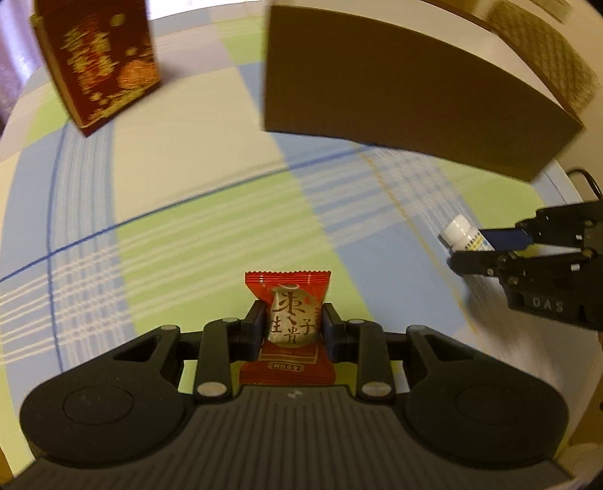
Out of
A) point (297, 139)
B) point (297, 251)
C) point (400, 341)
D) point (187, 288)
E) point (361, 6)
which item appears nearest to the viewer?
point (400, 341)

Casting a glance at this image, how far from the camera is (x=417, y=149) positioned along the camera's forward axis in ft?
0.802

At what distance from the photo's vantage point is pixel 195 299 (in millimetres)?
169

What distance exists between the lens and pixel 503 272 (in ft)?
0.470

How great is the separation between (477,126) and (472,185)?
0.063 meters

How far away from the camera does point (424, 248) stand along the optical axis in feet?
0.665

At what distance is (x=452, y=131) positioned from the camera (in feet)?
0.707

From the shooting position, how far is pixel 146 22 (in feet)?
0.574

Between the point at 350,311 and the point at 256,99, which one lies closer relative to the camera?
the point at 350,311

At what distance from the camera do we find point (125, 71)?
0.200 metres

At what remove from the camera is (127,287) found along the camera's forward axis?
0.542 ft

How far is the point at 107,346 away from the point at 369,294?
18.0cm

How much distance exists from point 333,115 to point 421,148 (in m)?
0.094

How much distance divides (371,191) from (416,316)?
0.105 m

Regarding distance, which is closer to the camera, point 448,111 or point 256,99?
point 448,111

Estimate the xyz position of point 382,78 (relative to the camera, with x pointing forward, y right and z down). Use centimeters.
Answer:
(17.9, 6.5, -12.1)

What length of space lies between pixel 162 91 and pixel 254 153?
0.149m

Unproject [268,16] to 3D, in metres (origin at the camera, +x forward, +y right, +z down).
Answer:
(0.138, -0.017, -0.145)

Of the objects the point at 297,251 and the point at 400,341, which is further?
the point at 297,251

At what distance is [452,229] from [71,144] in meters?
0.367

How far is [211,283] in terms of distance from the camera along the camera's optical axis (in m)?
0.175

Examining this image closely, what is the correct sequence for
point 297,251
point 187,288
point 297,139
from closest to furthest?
point 187,288, point 297,251, point 297,139

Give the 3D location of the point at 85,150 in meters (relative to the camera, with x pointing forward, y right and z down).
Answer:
(0.211, -0.208, -0.090)
